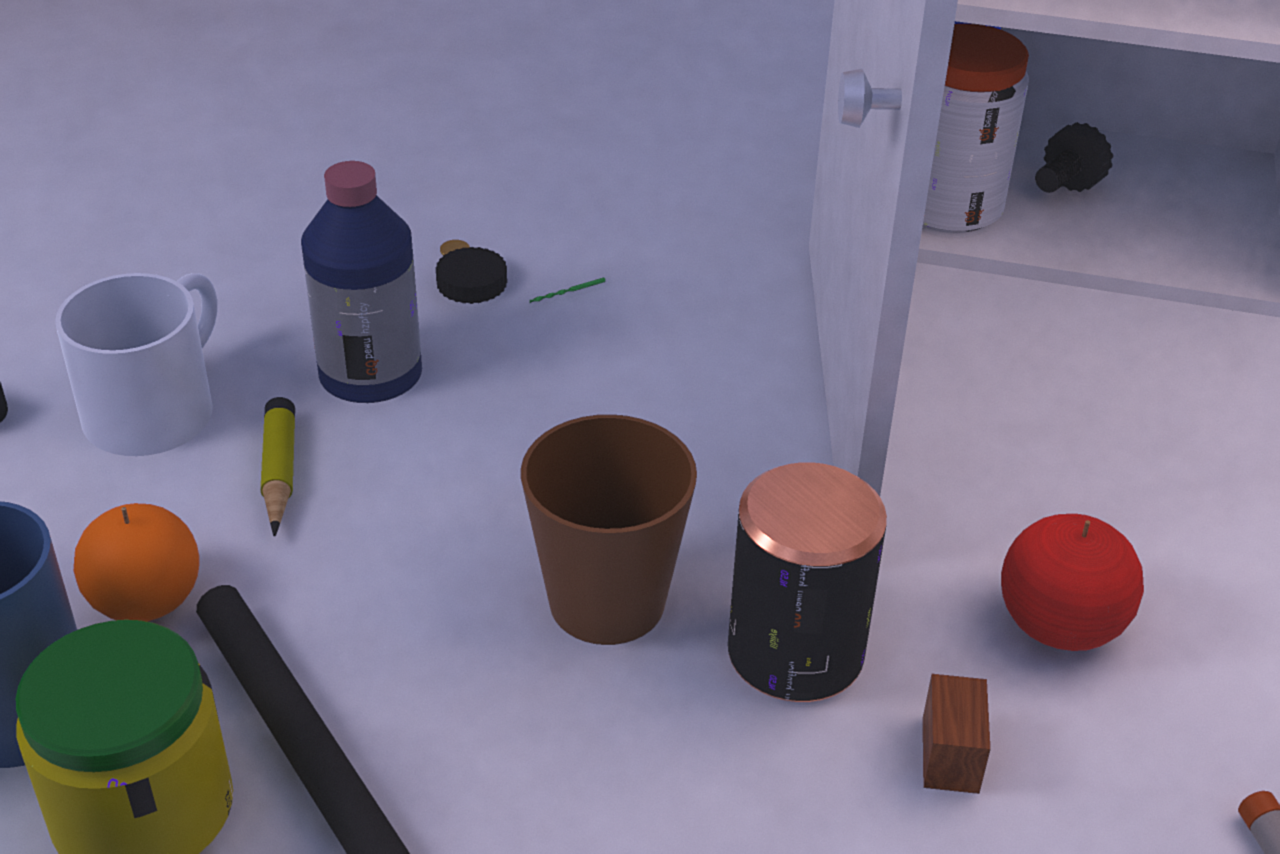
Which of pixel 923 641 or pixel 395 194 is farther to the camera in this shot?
pixel 395 194

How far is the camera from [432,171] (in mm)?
1272

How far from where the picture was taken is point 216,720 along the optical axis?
0.79 meters

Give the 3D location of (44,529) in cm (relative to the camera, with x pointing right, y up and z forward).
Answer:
(-28.7, -4.9, 81.0)

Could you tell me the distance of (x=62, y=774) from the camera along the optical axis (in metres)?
0.74

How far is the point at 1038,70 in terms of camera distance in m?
1.30

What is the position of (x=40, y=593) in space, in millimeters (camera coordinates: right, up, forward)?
(-283, -79, 794)

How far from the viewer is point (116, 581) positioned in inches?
34.63

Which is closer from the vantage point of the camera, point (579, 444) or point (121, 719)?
point (121, 719)

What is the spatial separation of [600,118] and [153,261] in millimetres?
371

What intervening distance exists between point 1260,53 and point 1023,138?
279 mm

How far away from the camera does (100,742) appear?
736mm

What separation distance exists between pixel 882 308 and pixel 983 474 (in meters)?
0.22

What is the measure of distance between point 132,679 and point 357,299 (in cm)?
31.8

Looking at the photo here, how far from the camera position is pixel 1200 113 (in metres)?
1.29

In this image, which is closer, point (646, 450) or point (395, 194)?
point (646, 450)

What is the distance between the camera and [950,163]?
1.16 metres
